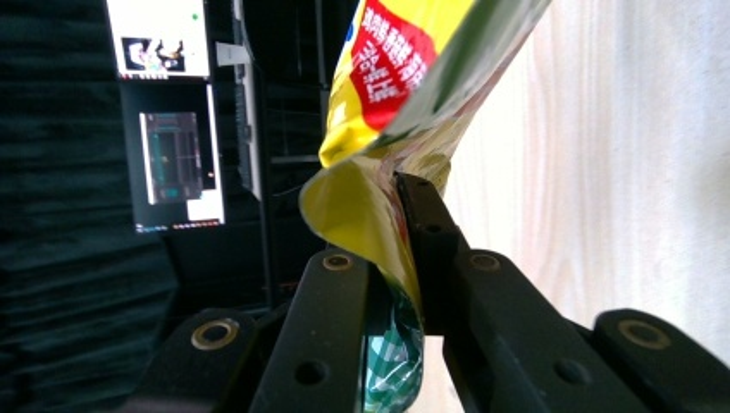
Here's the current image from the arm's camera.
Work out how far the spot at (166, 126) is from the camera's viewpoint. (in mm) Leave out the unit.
1630
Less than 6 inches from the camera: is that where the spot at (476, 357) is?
Yes
